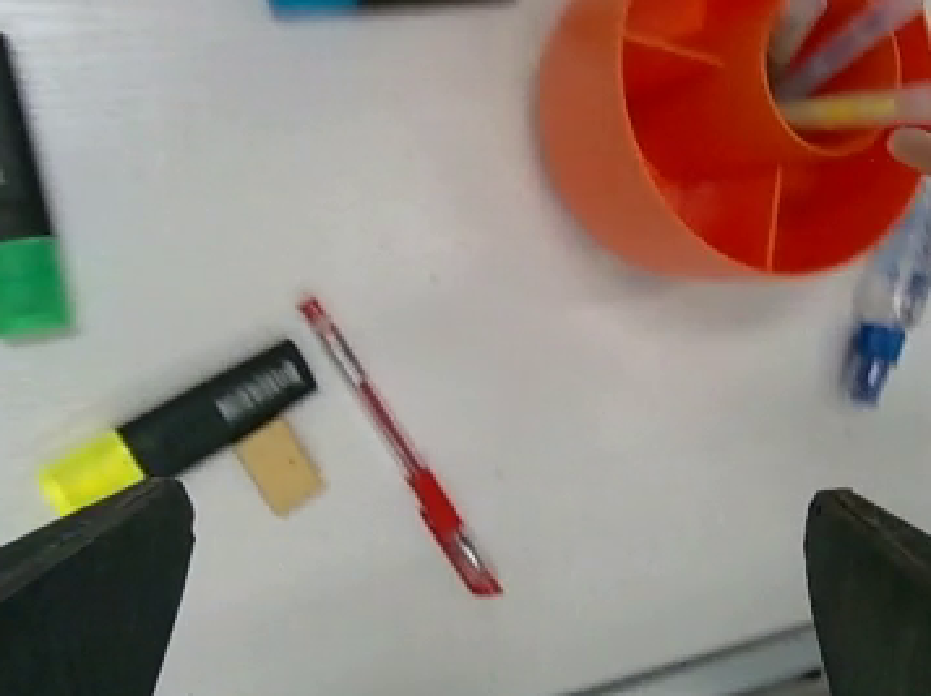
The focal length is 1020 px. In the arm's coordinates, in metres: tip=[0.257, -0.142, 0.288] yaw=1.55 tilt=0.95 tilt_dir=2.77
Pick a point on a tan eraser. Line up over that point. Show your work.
Tan eraser: pixel (275, 460)
Going straight down, the gripper lands at: (217, 421)
Offset right in the image ≈ 0.021 m
Offset up in the image ≈ -0.015 m
Image right, in the arm's axes = (cos(yaw), sin(yaw)) = (cos(1.55), sin(1.55)) = (0.021, 1.000)
Image up, in the arm's axes = (-sin(yaw), cos(yaw)) = (-1.000, 0.021)
Move = offset right * image right + offset up * image up = 0.021 * (0.021, 1.000) + (-0.015) * (-1.000, 0.021) = (0.015, 0.021) m
New position = tip + move = (0.257, -0.142) + (0.015, 0.021) = (0.272, -0.121) m
Length of the move = sqrt(0.015^2 + 0.021^2) = 0.026 m
Lined up before moving (within 0.02 m)? 0.026 >= 0.02, so no
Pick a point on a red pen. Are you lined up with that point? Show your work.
Red pen: pixel (439, 512)
Going straight down, the gripper lands at: (217, 421)
Offset right in the image ≈ 0.091 m
Offset up in the image ≈ -0.039 m
Image right, in the arm's axes = (cos(yaw), sin(yaw)) = (cos(1.55), sin(1.55)) = (0.021, 1.000)
Image up, in the arm's axes = (-sin(yaw), cos(yaw)) = (-1.000, 0.021)
Move = offset right * image right + offset up * image up = 0.091 * (0.021, 1.000) + (-0.039) * (-1.000, 0.021) = (0.041, 0.090) m
New position = tip + move = (0.257, -0.142) + (0.041, 0.090) = (0.298, -0.052) m
Length of the move = sqrt(0.041^2 + 0.090^2) = 0.099 m
Lined up (within 0.02 m)? 0.099 >= 0.02, so no
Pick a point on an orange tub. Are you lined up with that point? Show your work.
Orange tub: pixel (676, 162)
Going straight down, the gripper lands at: (217, 421)
Offset right in the image ≈ 0.178 m
Offset up in the image ≈ 0.106 m
Image right, in the arm's axes = (cos(yaw), sin(yaw)) = (cos(1.55), sin(1.55)) = (0.021, 1.000)
Image up, in the arm's axes = (-sin(yaw), cos(yaw)) = (-1.000, 0.021)
Move = offset right * image right + offset up * image up = 0.178 * (0.021, 1.000) + 0.106 * (-1.000, 0.021) = (-0.102, 0.180) m
New position = tip + move = (0.257, -0.142) + (-0.102, 0.180) = (0.155, 0.038) m
Length of the move = sqrt((-0.102)^2 + 0.180^2) = 0.207 m
Lined up (within 0.02 m)? 0.207 >= 0.02, so no
